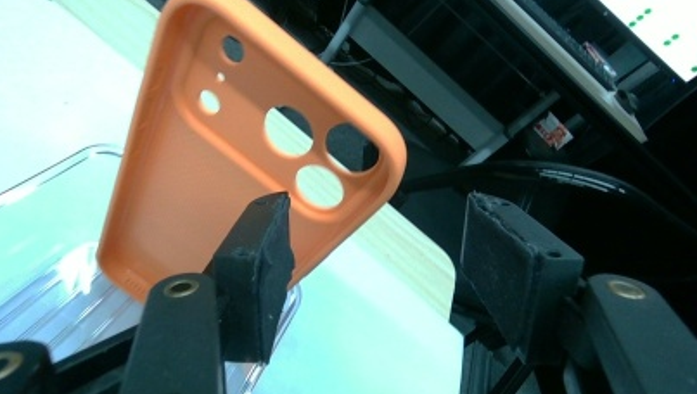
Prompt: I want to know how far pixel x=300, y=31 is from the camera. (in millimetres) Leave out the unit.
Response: 1758

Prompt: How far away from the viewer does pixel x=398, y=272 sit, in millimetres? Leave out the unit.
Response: 319

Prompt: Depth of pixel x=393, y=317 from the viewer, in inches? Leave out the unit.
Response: 10.7

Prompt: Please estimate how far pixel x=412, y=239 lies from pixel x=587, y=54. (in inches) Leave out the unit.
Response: 44.8

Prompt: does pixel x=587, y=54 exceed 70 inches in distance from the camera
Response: No

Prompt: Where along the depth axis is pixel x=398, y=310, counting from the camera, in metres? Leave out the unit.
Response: 0.279

